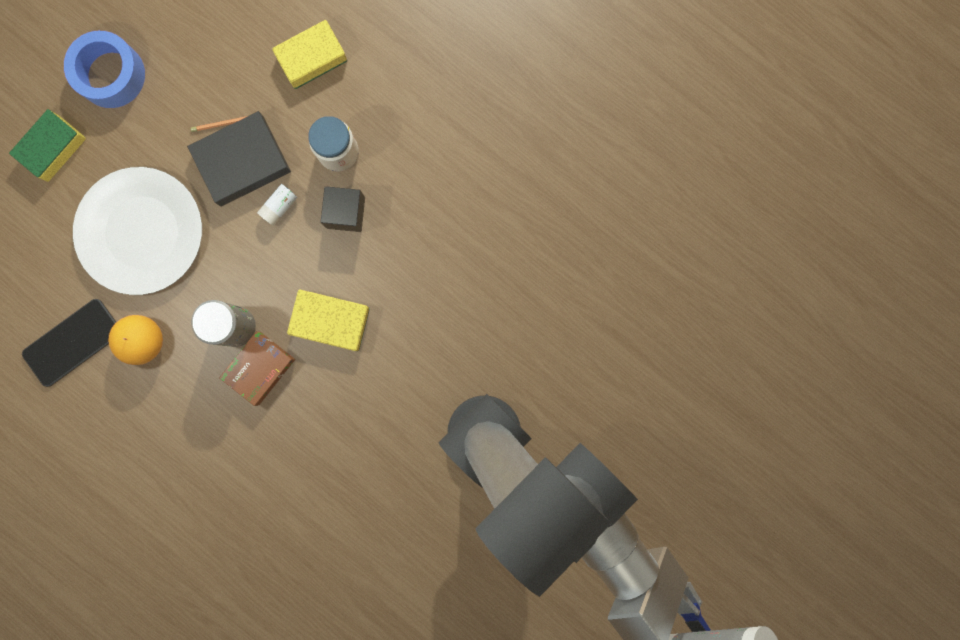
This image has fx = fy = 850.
The surface at x=953, y=81 has a depth from the camera of 5 feet.
The image puts the box at x=257, y=368 at a depth of 4 feet.
Relative to the camera, the plate at x=137, y=230 sits at a depth of 5 feet.
The distance separating the box at x=257, y=368 and the surface at x=947, y=70 is roughly 4 feet.
The camera is separated from the surface at x=117, y=84 by 4 feet.
The estimated depth of the jar at x=333, y=143 from the camera is 4 feet.
Between the surface at x=116, y=266 and the surface at x=953, y=81, the distance is 5 feet.
